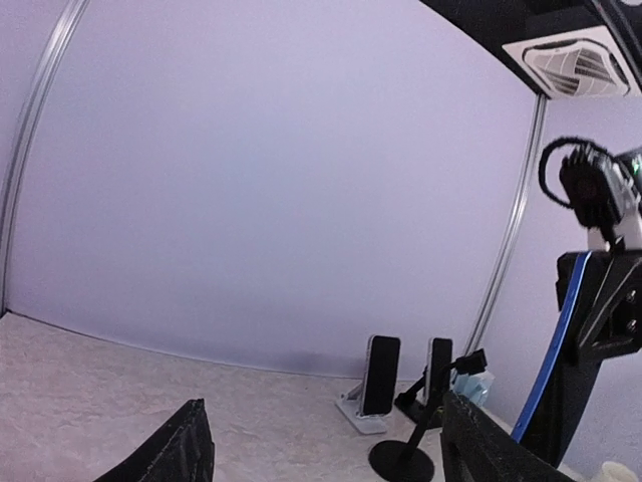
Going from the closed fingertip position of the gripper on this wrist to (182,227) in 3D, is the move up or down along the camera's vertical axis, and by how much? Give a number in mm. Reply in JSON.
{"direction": "up", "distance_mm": 77}

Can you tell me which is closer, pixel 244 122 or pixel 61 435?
pixel 61 435

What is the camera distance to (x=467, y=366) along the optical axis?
460 millimetres

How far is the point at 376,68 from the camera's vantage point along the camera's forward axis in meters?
0.71

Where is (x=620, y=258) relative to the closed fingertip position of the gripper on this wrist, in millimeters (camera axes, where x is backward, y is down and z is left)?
(-80, -40, -194)

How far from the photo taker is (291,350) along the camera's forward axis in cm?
75.5

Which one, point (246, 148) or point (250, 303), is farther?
point (250, 303)

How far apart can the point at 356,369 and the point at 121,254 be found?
1.947ft

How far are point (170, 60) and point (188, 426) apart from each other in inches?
25.70

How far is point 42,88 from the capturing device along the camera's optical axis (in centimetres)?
45.7

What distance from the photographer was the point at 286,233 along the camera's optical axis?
703 mm

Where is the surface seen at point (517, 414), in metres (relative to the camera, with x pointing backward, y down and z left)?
(-0.778, 0.464, -0.526)

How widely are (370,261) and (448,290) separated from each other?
27.3cm

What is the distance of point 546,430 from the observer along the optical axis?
15.0cm

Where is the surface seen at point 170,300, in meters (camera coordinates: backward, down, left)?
(-0.636, 0.114, 0.293)

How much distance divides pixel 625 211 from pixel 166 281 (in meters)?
0.68

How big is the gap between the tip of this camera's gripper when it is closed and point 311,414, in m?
0.56

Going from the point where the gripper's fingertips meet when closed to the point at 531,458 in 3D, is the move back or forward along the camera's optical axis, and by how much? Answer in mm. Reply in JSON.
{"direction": "back", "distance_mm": 38}

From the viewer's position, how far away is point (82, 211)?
542mm

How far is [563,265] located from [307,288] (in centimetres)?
56.7

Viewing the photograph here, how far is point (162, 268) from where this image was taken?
62.0 cm

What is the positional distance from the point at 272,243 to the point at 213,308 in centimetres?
17.6

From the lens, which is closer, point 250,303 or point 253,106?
point 253,106

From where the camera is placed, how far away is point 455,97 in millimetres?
803

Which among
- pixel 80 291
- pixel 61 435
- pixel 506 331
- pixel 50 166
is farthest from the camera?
pixel 506 331

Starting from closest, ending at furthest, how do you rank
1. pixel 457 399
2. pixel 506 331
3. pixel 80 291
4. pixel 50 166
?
pixel 457 399, pixel 50 166, pixel 80 291, pixel 506 331

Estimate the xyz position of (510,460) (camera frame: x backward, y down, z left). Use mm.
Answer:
(-57, 46, -39)
